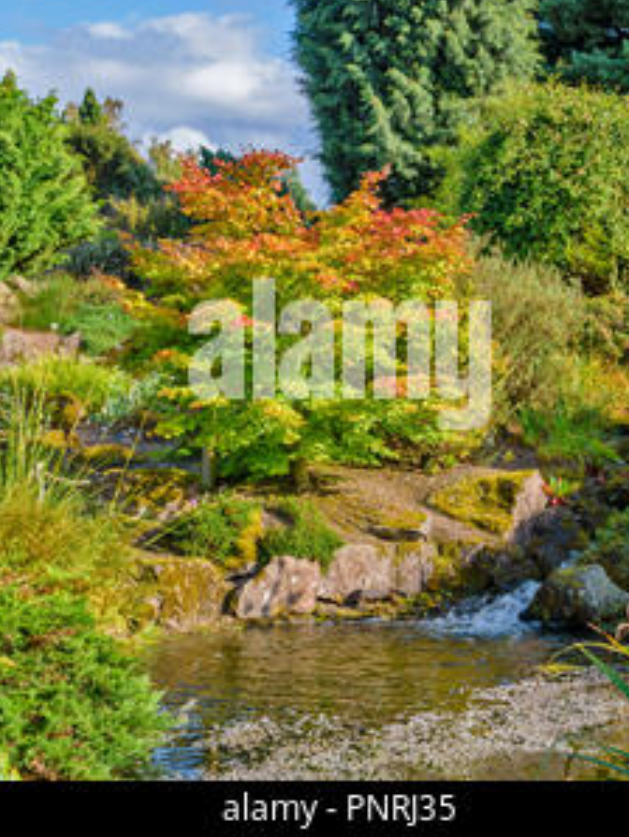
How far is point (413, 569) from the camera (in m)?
6.996
